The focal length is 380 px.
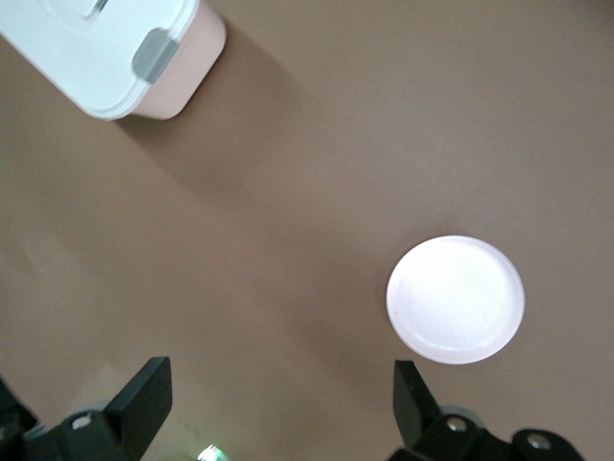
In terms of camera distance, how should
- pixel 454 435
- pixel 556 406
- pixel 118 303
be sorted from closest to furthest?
1. pixel 454 435
2. pixel 556 406
3. pixel 118 303

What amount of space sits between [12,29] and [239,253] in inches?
17.69

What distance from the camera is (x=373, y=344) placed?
59.1 cm

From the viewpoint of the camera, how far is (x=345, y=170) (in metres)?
0.584

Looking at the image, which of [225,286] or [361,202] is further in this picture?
[225,286]

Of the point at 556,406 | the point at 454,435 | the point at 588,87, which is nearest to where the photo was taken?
the point at 454,435

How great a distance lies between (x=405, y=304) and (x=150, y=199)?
0.469 m

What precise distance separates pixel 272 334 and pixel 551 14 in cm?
61.6

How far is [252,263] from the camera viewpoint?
633 millimetres

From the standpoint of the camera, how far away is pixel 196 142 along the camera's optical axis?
64.4 cm

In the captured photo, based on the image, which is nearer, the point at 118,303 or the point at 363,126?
the point at 363,126

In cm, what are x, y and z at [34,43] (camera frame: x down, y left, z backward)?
(-25.7, 37.5, -52.5)

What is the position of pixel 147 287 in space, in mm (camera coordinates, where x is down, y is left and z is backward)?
(102, 288, -688)

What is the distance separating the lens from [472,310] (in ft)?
1.796

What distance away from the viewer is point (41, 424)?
29.62 inches

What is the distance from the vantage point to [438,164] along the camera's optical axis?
0.550m

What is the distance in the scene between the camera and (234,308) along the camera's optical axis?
64.7 centimetres

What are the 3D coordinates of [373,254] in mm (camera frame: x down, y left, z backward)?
(37, -101, -582)

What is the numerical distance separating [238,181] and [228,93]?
0.479 feet

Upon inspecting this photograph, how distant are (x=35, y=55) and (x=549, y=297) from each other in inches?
31.03

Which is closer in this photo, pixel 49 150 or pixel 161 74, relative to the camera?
pixel 161 74

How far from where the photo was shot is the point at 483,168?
1.755ft

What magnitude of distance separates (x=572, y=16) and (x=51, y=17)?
0.698 metres
